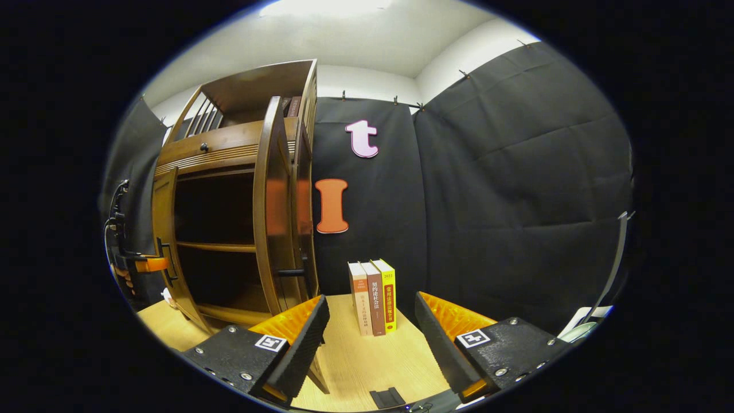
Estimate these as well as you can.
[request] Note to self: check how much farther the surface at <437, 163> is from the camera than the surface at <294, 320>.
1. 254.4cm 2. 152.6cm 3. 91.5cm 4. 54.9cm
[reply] 3
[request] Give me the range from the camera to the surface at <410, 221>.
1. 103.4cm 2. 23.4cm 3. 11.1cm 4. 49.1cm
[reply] 1
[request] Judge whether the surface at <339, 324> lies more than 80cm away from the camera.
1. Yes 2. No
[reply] 2
